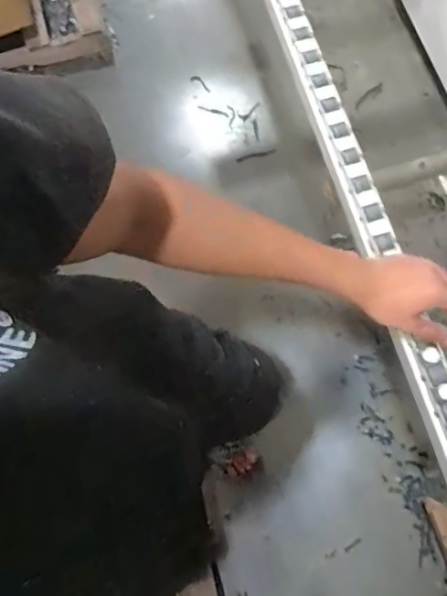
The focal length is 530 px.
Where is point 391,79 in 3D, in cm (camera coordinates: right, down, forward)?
(57.9, -75.4, 169.0)

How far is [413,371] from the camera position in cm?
74.9

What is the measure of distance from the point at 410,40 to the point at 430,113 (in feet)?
1.020

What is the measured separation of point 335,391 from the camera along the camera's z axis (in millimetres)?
1581

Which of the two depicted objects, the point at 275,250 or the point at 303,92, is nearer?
the point at 275,250

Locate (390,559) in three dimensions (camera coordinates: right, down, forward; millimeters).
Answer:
(449, 683, 1470)

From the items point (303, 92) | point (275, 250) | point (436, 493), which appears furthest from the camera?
point (436, 493)

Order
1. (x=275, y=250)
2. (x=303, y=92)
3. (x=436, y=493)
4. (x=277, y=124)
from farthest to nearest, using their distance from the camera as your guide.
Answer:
(x=277, y=124) → (x=436, y=493) → (x=303, y=92) → (x=275, y=250)

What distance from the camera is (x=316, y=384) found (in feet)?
5.268

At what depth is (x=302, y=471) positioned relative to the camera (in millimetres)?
1549

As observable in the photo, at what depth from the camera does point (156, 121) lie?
72.91 inches

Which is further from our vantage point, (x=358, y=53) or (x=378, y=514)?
(x=358, y=53)

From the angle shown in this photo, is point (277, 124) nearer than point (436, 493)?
No

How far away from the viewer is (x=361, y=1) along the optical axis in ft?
5.642

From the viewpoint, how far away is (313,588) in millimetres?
1493

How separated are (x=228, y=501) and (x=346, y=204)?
106.4 cm

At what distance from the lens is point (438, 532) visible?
4.355 ft

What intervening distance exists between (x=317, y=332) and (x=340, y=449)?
0.332m

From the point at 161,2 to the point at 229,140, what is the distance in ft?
2.205

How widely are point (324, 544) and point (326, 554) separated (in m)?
0.023

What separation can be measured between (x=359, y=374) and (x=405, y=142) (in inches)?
29.21

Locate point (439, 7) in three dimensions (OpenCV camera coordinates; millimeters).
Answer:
(618, -833, 1364)

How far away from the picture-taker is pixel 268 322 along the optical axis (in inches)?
65.30
